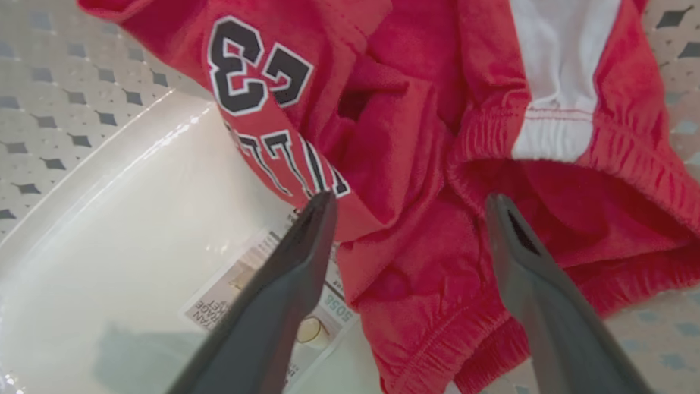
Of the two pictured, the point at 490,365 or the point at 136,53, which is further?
the point at 490,365

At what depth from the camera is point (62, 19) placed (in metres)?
0.108

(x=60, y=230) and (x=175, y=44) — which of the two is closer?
(x=175, y=44)

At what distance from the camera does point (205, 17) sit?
0.116m

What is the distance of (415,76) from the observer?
0.132 m

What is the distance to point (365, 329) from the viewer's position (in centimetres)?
17.3

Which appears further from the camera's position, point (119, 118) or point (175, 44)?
point (119, 118)

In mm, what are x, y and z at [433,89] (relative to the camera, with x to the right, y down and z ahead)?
(30, -39, 131)

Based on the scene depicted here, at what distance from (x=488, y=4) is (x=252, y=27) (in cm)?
7.4

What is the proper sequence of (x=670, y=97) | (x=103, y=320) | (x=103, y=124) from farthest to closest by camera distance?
(x=103, y=320)
(x=103, y=124)
(x=670, y=97)

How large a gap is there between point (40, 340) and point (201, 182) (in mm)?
91

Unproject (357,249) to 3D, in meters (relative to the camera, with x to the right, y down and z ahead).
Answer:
(0.004, 0.021, 0.154)

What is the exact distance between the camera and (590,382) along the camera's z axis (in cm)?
5.3

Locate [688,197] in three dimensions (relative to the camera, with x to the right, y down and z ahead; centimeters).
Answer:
(11.0, 0.1, 10.5)

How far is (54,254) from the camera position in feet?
0.552

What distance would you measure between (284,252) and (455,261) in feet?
0.329

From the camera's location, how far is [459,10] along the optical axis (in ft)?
0.401

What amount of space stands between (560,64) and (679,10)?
0.129 ft

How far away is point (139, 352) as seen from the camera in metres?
0.179

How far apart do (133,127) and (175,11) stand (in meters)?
0.063

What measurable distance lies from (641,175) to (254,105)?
0.399 ft

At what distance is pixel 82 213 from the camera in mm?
170

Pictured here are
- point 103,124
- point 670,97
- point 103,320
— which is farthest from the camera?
point 103,320
